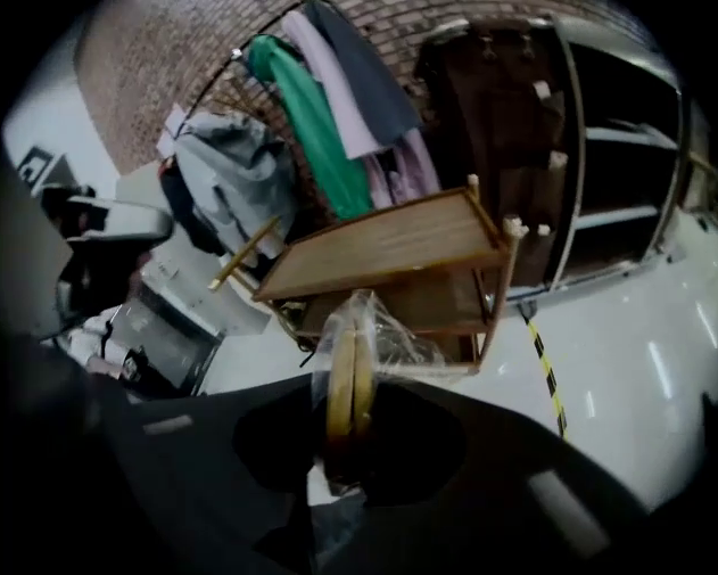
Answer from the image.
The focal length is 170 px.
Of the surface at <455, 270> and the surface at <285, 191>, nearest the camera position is the surface at <455, 270>.
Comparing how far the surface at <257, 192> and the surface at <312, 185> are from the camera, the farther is the surface at <312, 185>.
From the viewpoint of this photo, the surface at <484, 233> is 0.263 metres away.
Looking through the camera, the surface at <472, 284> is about 0.462 metres away.
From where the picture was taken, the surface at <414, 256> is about 0.304 metres away.
